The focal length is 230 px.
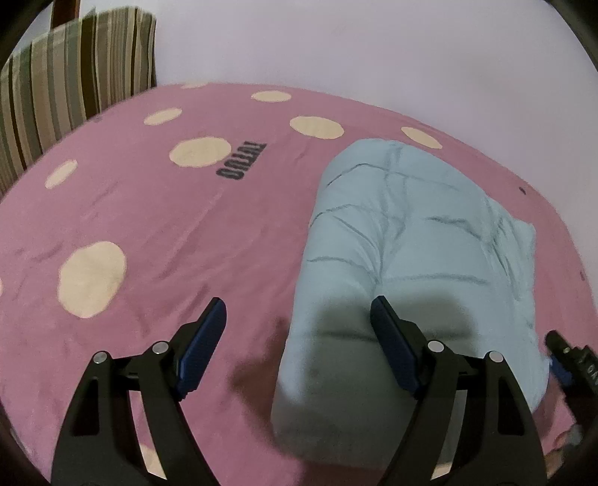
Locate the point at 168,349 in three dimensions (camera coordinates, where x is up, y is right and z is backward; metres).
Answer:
(-0.038, -0.046, -0.067)

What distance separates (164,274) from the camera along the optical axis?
0.609 ft

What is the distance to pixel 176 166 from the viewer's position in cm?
29.7

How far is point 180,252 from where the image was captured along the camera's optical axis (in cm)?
20.3

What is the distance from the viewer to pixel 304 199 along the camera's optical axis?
0.270m

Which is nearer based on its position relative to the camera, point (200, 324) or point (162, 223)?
point (200, 324)

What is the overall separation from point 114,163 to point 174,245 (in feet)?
0.873

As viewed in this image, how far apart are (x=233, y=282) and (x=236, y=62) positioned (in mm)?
795

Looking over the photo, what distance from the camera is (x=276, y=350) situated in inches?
6.32

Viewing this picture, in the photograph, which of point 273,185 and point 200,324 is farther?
point 273,185

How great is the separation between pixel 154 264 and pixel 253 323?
4.40 inches

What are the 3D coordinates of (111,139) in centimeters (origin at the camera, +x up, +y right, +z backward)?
(23.7, -42.7, -36.3)

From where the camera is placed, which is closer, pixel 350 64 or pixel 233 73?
pixel 350 64

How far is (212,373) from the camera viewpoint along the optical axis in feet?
0.464

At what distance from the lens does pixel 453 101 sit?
18.57 inches

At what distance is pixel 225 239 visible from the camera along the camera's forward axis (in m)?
0.221

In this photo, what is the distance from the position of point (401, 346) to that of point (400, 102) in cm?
71.1

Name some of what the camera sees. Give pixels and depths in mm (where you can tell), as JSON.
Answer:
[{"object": "pale blue quilted puffer jacket", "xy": [395, 239]}, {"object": "pink spotted blanket", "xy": [157, 232], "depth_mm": 215}, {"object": "white wall", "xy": [373, 49]}]
